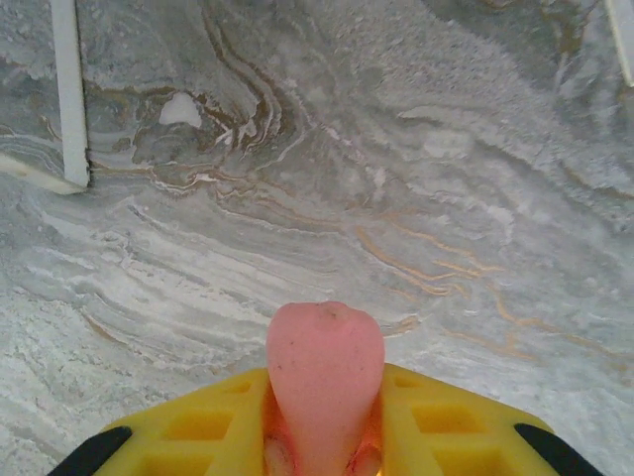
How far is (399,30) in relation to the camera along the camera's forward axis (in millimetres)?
197

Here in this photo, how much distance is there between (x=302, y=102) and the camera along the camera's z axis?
0.633 feet

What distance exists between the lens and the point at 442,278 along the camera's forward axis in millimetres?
181

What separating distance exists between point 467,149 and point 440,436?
158 millimetres

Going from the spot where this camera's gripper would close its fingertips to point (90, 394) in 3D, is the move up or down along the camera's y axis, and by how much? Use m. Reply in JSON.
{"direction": "down", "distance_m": 0.037}

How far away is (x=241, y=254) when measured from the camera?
0.605 feet

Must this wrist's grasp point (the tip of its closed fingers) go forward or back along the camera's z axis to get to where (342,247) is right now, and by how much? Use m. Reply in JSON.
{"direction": "forward", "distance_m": 0.090}

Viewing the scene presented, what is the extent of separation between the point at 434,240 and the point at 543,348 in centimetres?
7.0

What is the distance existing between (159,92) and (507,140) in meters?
0.175

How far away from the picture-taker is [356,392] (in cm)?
7.6

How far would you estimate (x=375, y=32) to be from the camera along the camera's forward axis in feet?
0.646

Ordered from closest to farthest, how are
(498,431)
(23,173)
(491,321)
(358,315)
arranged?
(498,431), (358,315), (23,173), (491,321)

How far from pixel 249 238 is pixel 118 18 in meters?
0.137

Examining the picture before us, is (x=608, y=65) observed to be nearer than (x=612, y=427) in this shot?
No

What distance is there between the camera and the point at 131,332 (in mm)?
181

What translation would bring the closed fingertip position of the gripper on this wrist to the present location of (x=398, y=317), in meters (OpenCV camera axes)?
(0.036, 0.001, 0.086)

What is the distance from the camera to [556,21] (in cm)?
19.6

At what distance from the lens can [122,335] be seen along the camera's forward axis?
181 mm

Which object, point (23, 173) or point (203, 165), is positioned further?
point (203, 165)

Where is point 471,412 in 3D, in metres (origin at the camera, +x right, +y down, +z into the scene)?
(0.027, 0.031, 0.069)

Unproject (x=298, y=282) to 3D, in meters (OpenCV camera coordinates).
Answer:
(-0.009, 0.021, 0.182)

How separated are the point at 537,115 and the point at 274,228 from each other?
0.141m

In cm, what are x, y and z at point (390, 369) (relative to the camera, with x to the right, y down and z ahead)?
(1.6, 2.9, 8.7)

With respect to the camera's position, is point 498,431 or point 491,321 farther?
point 491,321

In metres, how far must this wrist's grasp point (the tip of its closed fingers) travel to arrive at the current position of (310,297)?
0.088

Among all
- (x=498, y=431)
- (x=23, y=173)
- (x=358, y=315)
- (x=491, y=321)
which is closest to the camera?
(x=498, y=431)

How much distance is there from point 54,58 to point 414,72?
18.6cm
